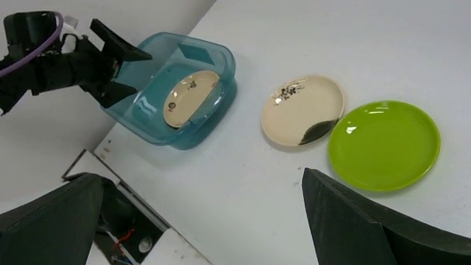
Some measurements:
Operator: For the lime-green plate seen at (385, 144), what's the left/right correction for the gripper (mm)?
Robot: Close to 258 millimetres right.
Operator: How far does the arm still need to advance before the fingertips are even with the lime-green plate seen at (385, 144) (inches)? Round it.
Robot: Estimated 9 inches.
